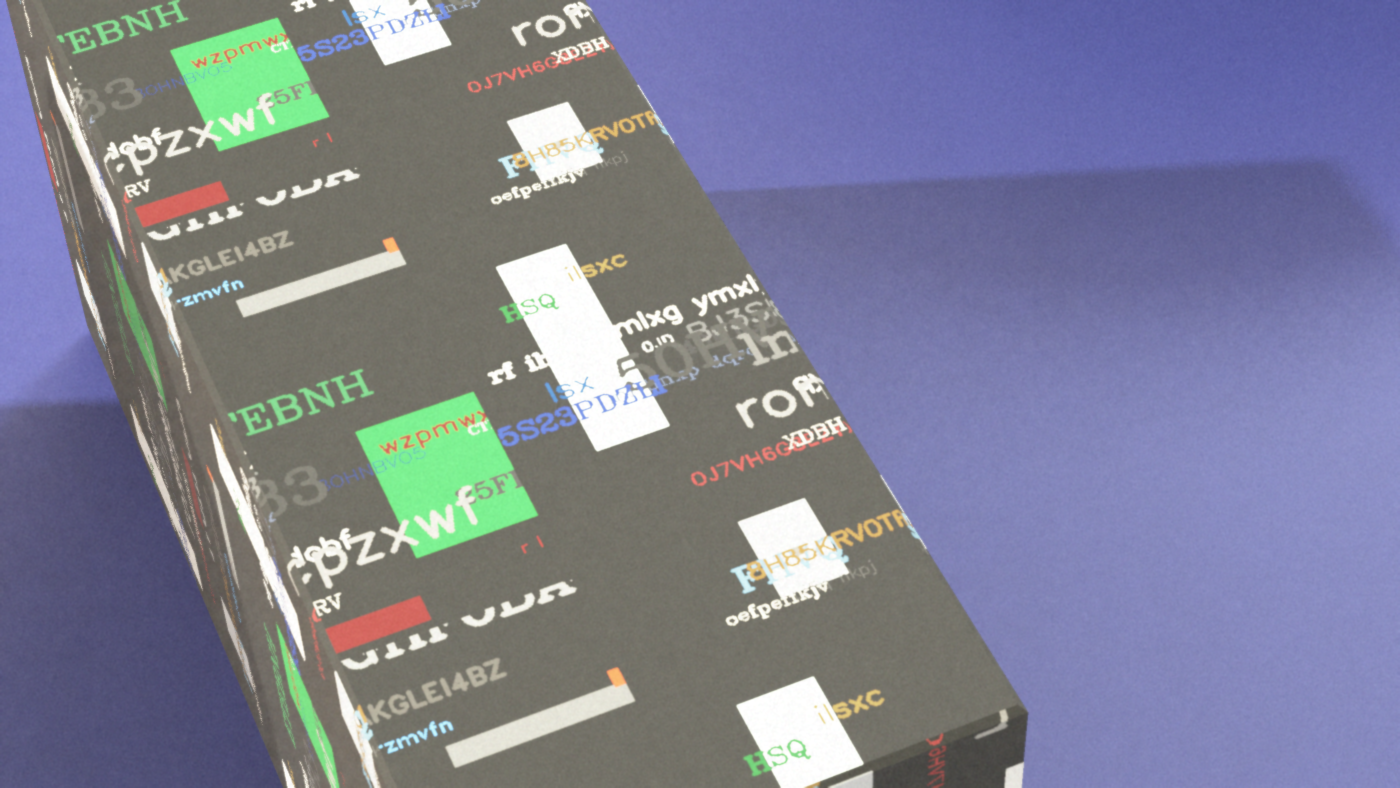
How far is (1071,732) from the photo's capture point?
42.2cm

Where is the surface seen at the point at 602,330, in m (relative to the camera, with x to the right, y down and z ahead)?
(-0.011, -0.007, 0.351)

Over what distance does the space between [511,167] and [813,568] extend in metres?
0.07

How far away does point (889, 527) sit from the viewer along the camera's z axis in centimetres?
33.2

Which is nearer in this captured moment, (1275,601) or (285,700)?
(285,700)

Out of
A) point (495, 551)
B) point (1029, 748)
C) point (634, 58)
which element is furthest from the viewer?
point (634, 58)

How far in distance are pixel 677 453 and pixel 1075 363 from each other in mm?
137

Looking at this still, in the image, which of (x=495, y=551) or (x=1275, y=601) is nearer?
(x=495, y=551)

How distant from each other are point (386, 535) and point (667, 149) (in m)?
0.06

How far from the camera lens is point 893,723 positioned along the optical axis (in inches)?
12.45

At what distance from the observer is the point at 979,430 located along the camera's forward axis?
456mm

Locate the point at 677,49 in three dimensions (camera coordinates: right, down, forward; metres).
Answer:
(-0.004, -0.055, 0.510)

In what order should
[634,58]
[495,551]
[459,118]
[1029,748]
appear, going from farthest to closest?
[634,58]
[1029,748]
[459,118]
[495,551]

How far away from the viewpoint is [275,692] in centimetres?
38.6

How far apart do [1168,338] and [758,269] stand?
0.06 m

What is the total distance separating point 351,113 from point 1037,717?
124 millimetres

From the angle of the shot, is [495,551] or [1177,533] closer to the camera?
[495,551]

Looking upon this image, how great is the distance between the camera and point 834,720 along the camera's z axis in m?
0.32

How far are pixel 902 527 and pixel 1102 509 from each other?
11.9cm

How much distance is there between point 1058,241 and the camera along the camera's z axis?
480 mm

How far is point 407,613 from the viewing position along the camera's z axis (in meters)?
0.33

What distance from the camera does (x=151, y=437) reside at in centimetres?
43.2

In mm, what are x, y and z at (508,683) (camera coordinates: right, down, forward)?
(-19, 29, 320)
